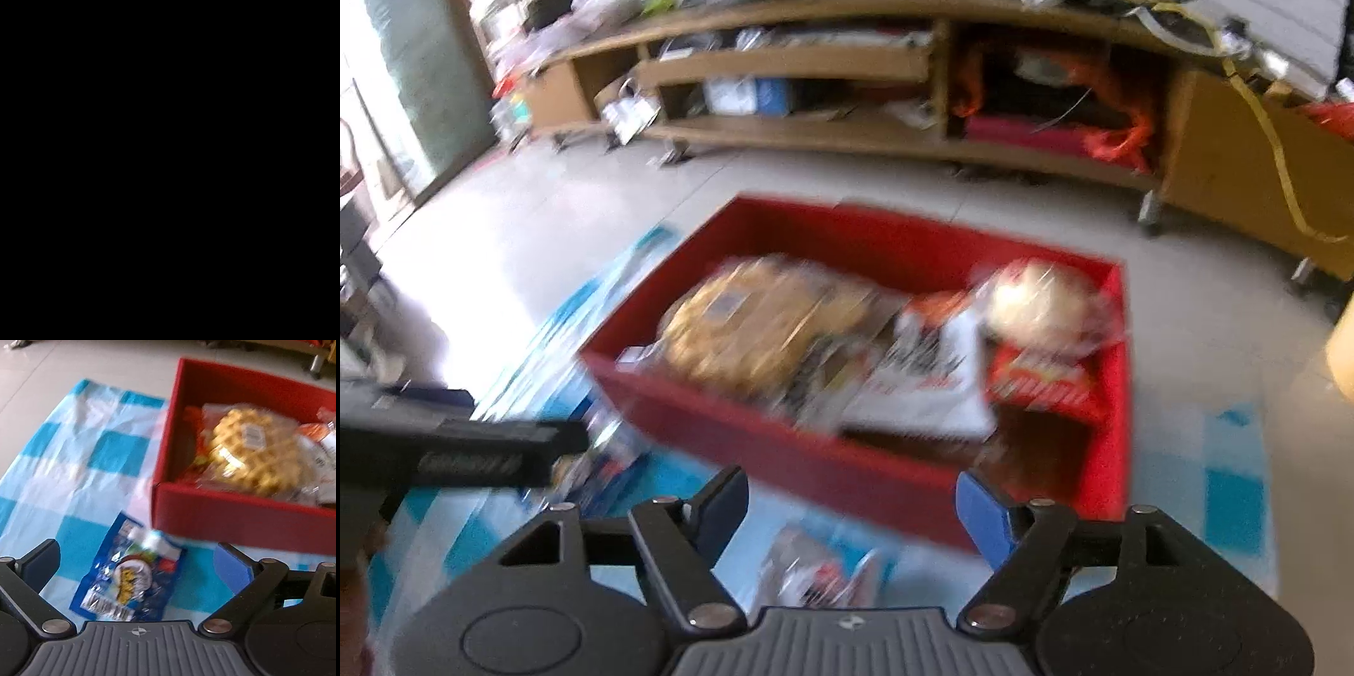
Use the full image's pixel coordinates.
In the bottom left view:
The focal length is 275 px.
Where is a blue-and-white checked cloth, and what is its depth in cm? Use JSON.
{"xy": [73, 462], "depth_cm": 28.2}
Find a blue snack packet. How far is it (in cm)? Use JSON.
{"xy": [132, 579], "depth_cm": 19.9}
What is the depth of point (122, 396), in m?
0.353
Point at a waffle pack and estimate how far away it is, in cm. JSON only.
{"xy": [253, 451], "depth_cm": 19.5}
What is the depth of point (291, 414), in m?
0.297
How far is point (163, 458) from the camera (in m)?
0.194
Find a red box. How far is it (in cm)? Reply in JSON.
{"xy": [267, 528], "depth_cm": 19.1}
